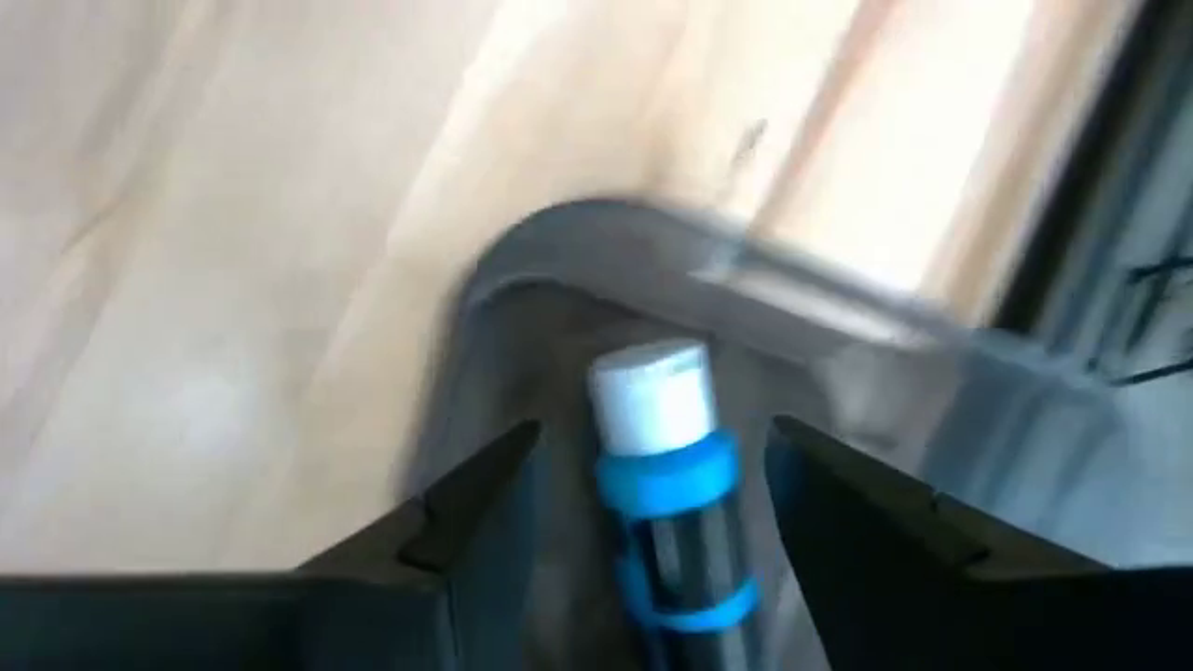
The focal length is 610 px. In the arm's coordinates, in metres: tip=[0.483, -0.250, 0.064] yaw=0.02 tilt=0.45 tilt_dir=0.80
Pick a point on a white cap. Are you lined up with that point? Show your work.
White cap: pixel (647, 381)
Where the gripper would land: (609, 409)
Offset right in the picture ≈ 0.007 m
Offset up in the picture ≈ 0.007 m
Picture right, in the arm's axes = (cos(yaw), sin(yaw)) = (cos(0.02), sin(0.02)) = (1.000, 0.020)
Picture up, in the arm's axes = (-sin(yaw), cos(yaw)) = (-0.020, 1.000)
Move = offset right × picture right + offset up × picture up = 0.007 × (1.000, 0.020) + 0.007 × (-0.020, 1.000) = (0.007, 0.007) m
Target = tip + move = (0.483, -0.250) + (0.007, 0.007) = (0.490, -0.243) m
Distance to move = √(0.007² + 0.007²) = 0.010 m
Lined up (within 0.02 m)? 0.010 < 0.02, so yes
